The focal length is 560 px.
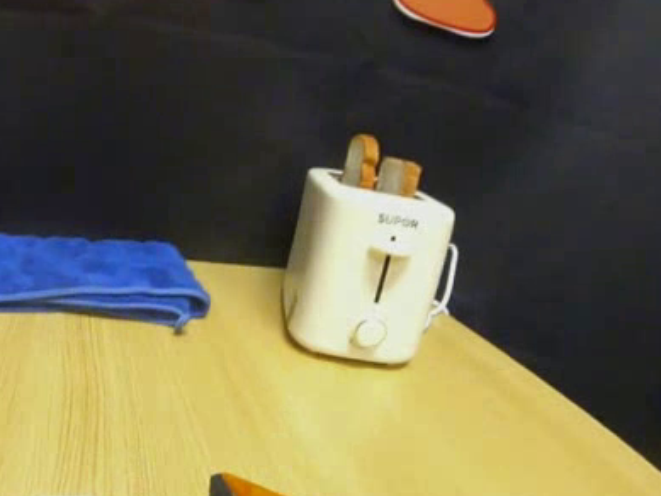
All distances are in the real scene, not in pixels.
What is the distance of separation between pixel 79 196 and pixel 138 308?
0.216m

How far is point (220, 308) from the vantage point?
23.37 inches

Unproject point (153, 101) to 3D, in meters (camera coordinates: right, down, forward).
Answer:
(-0.201, -0.201, 0.608)

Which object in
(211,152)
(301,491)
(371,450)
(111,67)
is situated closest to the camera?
(301,491)

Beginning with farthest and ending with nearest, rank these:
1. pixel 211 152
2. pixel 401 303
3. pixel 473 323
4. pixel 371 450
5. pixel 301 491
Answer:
pixel 473 323 > pixel 211 152 > pixel 401 303 > pixel 371 450 > pixel 301 491

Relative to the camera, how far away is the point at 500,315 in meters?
0.885

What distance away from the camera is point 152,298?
1.680 feet

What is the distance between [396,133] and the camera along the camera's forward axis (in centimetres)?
76.1

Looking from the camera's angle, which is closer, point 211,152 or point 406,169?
point 406,169

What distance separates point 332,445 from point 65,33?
1.827ft

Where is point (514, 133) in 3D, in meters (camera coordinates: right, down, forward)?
(0.314, -0.195, 0.834)

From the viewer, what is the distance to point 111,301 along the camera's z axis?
0.489 m

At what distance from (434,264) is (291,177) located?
27.6 cm

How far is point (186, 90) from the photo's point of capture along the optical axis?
2.038 feet

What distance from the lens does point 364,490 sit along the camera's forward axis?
326 millimetres

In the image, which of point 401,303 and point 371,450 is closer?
point 371,450

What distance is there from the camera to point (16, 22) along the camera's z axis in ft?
1.644

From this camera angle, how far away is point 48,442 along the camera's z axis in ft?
0.905

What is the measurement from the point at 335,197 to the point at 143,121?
0.889 ft

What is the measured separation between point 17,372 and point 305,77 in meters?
0.528

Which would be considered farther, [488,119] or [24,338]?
[488,119]

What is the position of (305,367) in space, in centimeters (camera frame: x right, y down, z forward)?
(-1.9, 12.3, 49.8)

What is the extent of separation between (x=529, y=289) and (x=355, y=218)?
502 mm
